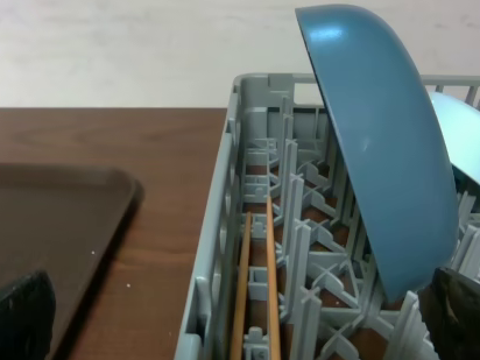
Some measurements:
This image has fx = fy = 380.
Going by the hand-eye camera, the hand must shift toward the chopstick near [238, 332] down.
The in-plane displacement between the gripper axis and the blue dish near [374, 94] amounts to 6 cm right and 3 cm up.
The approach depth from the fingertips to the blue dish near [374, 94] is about 10 cm.
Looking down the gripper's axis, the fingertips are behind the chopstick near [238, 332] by 11 cm.
